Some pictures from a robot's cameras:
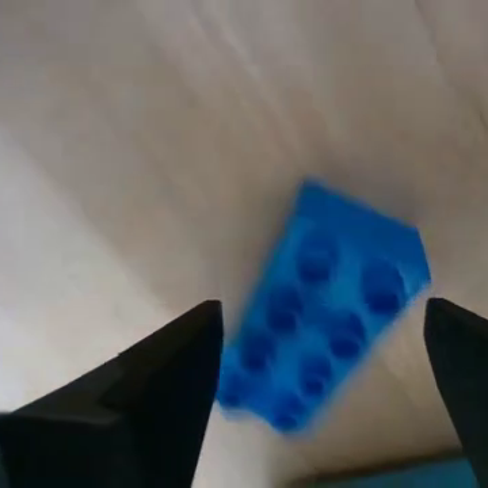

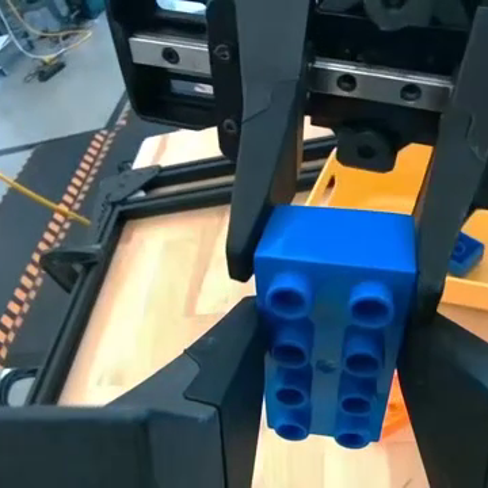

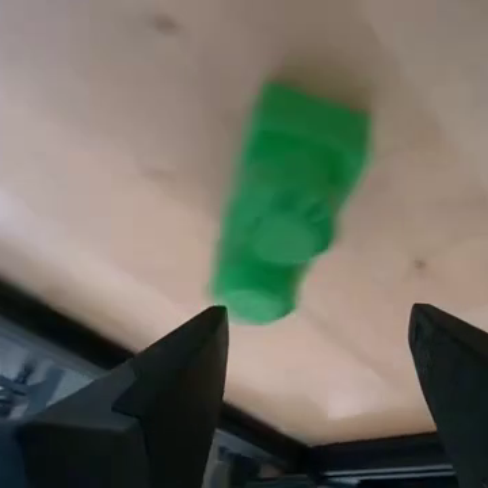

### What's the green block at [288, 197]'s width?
Approximately 1.0 in.

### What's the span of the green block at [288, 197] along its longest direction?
2.4 in end to end.

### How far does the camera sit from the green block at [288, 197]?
Somewhere near 3.9 in.

